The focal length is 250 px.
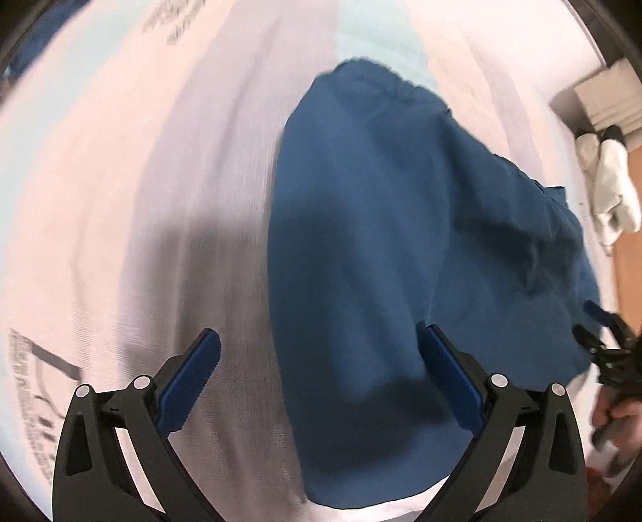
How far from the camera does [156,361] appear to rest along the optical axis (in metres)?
0.099

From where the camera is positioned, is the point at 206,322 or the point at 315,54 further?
the point at 315,54

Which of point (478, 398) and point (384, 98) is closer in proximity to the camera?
point (478, 398)

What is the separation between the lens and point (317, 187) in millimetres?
121

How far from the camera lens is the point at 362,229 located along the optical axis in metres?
0.116

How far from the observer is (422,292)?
0.387 feet

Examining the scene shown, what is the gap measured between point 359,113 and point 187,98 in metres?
0.126

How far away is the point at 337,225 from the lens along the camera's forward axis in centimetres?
11.6

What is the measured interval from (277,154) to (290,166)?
0.86 inches

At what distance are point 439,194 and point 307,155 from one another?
0.083m

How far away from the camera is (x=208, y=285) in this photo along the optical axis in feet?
0.380

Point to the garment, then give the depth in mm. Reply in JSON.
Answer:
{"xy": [401, 240], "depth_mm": 120}

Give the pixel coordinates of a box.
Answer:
(605, 96)

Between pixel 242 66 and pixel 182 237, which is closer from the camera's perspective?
pixel 182 237

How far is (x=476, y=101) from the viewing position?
9.92 inches

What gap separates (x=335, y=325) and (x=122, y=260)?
0.386 feet

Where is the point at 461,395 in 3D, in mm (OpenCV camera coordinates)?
(53, 49, 70)

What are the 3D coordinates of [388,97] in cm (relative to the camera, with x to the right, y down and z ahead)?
(5.1, -11.8, 14.4)

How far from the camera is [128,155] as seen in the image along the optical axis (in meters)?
0.116
